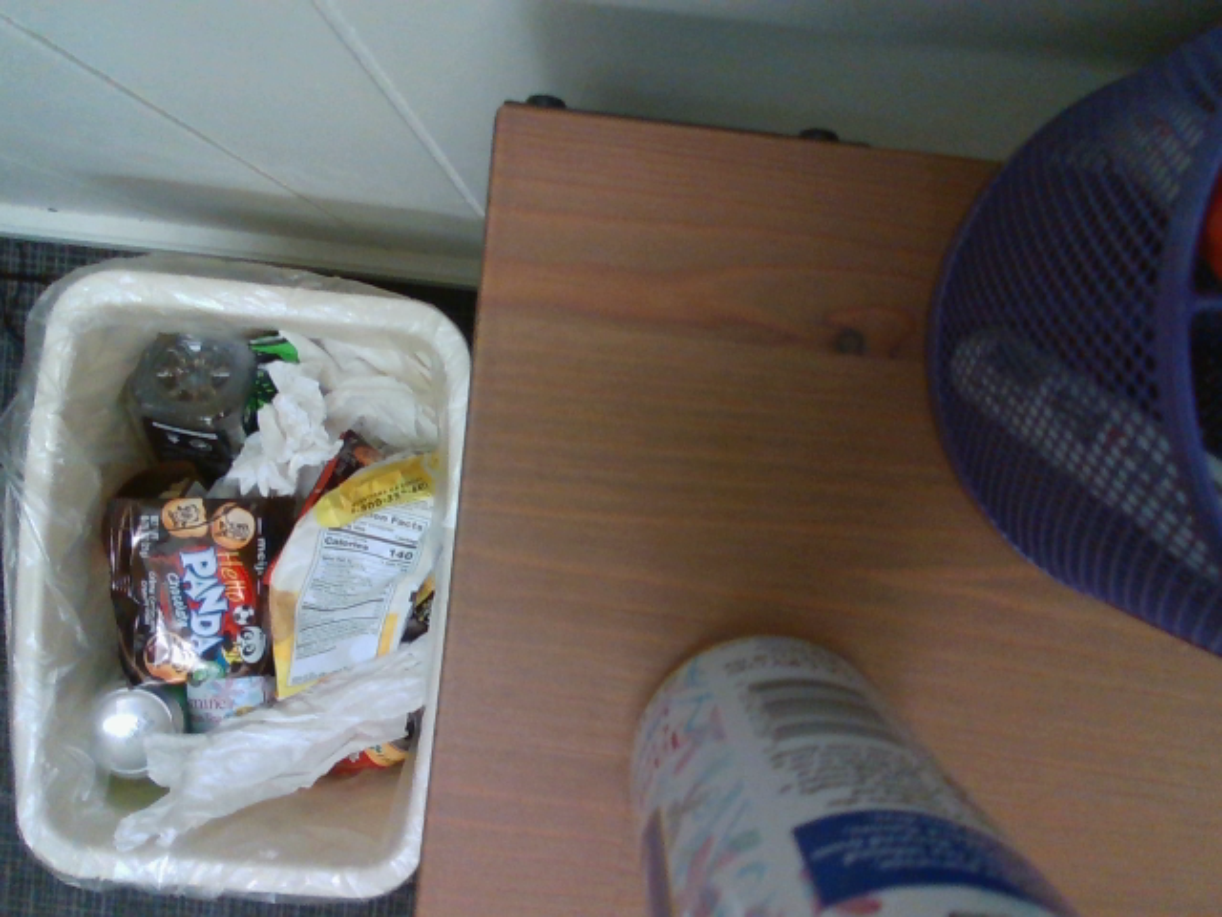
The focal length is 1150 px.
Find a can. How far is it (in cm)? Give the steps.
Pixel: (128, 715)
Endpoints: (138, 686), (138, 776)
Size in the image = 776 - 686 = 90 px
Real size ~ 4.9 cm
Depth = focal length * real size / size in the image = 1150 * 4.9 / 90 = 62.6 cm
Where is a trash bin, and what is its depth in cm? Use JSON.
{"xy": [340, 839], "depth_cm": 64.0}
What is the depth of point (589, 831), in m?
0.243
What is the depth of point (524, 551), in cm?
23.8
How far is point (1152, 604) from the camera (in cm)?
18.5
